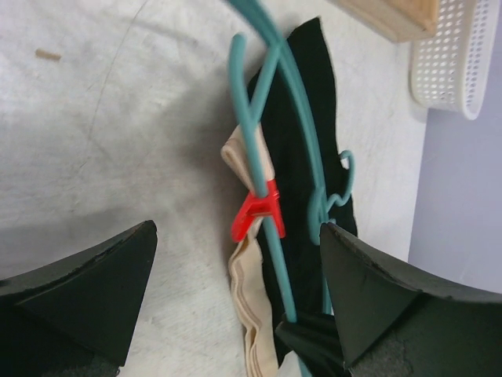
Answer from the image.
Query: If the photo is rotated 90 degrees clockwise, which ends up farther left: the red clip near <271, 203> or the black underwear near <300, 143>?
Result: the red clip
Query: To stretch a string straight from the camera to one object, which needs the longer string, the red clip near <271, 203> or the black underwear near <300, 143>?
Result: the black underwear
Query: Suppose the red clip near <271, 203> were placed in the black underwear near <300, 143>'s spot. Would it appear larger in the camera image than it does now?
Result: no
